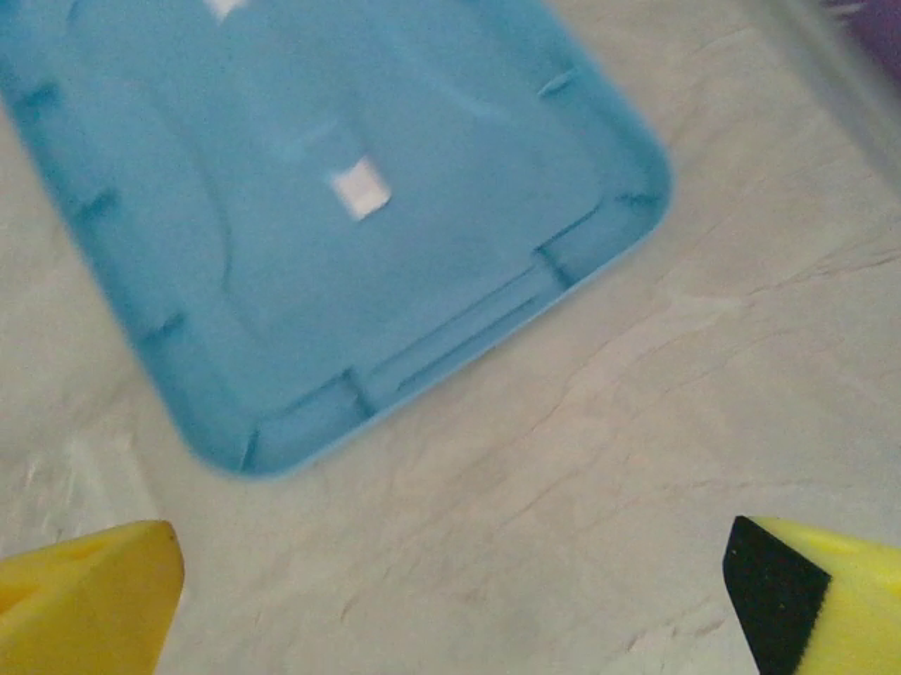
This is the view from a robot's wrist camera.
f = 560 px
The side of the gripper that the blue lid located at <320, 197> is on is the left.
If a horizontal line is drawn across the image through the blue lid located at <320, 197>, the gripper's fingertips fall below it.
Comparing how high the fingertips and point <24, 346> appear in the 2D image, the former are lower.
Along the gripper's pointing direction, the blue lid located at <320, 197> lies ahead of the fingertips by 7.7 in.
